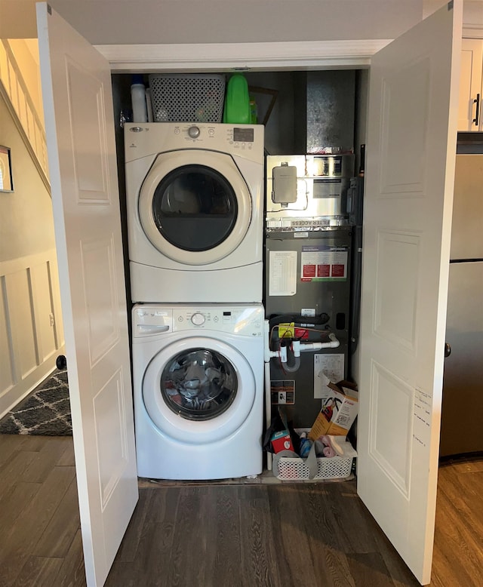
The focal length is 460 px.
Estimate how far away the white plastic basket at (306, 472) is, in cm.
220.7
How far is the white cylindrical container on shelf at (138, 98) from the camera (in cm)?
211.7
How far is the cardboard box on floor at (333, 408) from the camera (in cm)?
228.3
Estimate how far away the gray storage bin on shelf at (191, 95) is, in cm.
209.2
